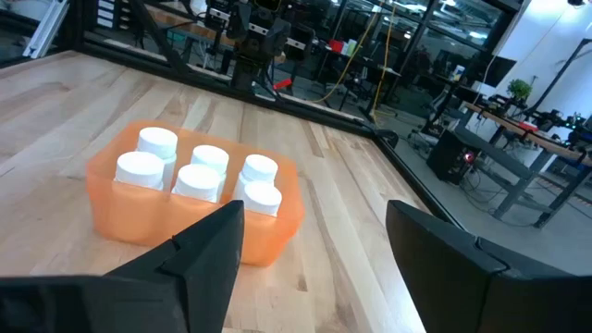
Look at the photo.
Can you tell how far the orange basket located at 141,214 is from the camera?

24.3 cm

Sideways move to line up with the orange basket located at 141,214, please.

Left 13.4 cm

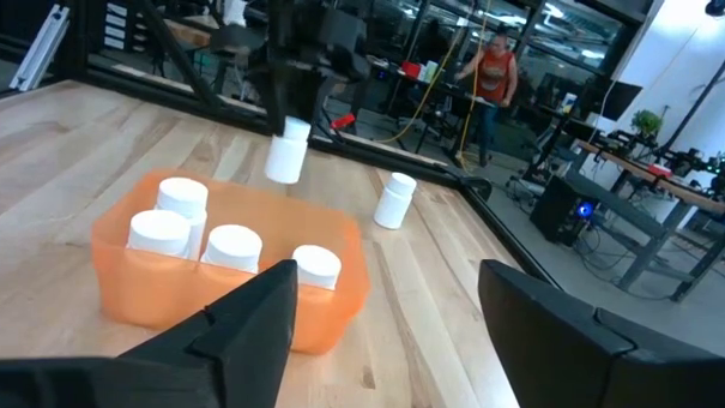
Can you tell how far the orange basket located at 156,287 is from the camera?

24.3 cm

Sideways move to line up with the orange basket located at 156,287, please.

Left 13.8 cm

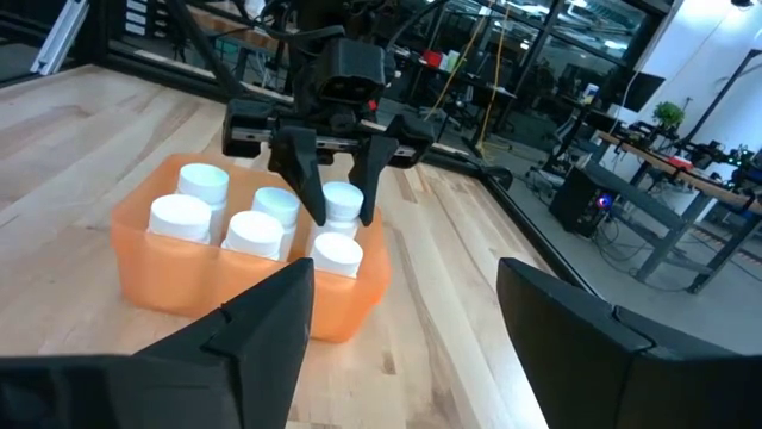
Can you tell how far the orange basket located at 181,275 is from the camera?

24.4 cm

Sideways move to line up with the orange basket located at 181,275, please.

Left 13.4 cm

